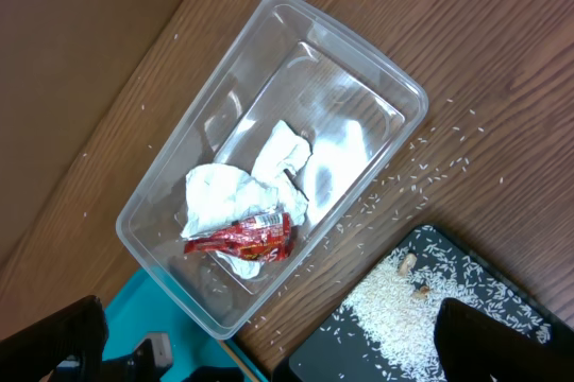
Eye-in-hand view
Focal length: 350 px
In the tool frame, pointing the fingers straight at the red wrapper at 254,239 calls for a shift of 0.019 m to the left and 0.155 m down.
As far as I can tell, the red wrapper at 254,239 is 0.414 m from the camera.
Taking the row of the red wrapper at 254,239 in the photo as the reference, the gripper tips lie below it.
